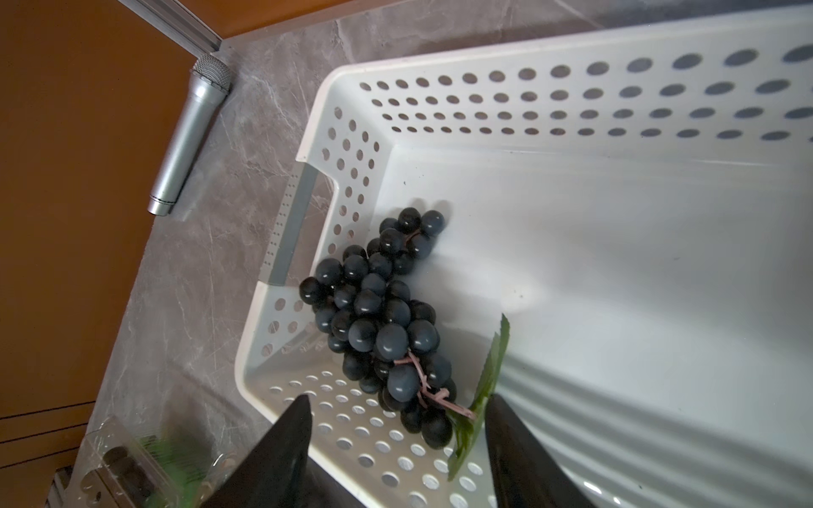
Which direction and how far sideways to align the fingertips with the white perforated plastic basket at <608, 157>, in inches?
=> 5.2 in to the right
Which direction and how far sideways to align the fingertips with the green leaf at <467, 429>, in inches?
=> 1.4 in to the right
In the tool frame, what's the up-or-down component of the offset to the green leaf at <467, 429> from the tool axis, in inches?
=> 2.1 in down
